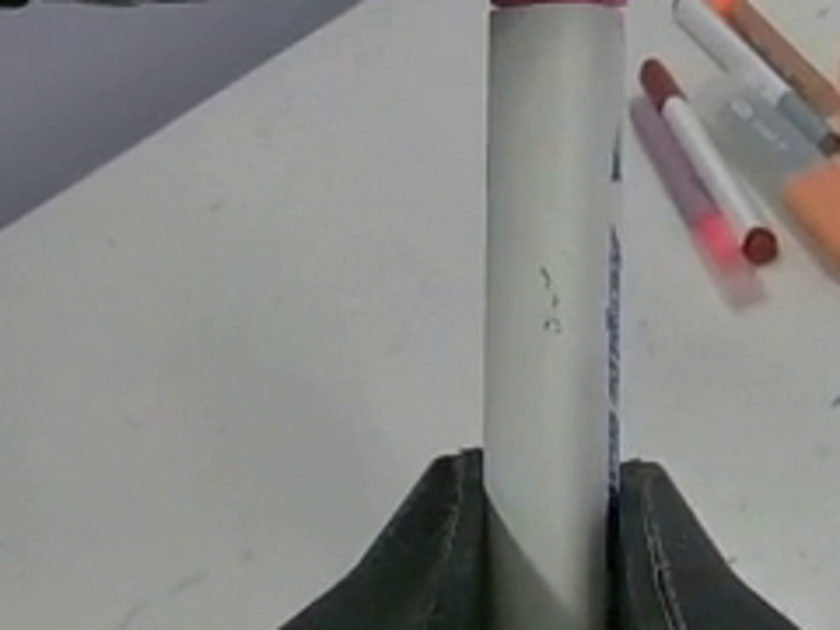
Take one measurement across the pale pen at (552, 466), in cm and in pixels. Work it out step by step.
Physical span ≈ 1.2 cm
Endpoints: (483, 465), (612, 467)
Span in the image = √((612 - 483)² + (467 - 465)²) = 129 px
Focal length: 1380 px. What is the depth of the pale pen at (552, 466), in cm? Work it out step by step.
Distance from the camera = focal length × physical span / span in the image = 1380 × 1.2 / 129 = 12.8 cm
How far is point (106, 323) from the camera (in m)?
0.563
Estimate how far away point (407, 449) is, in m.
0.467
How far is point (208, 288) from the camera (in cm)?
55.9
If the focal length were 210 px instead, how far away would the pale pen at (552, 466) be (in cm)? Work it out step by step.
Distance from the camera = focal length × physical span / span in the image = 210 × 1.2 / 129 = 2.0 cm
